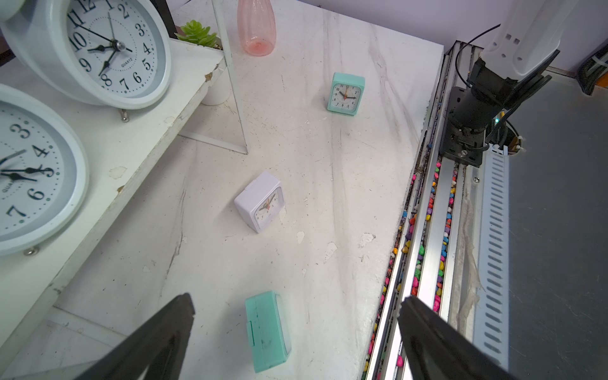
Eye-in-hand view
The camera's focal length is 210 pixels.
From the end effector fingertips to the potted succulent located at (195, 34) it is 414mm.
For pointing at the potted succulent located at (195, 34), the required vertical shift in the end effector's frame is up.
